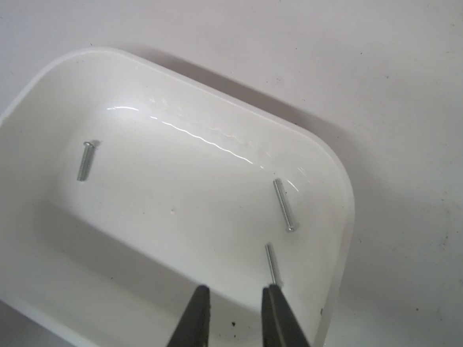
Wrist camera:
**Question:** How far ahead, along the approach direction, is the thin screw seen at (87, 155) from the gripper fingers, in m? No need to be exact. Digits only.
**Answer:** 0.15

**Question:** The thin screw seen at (87, 155), left of the hand or right of it?
**Answer:** left

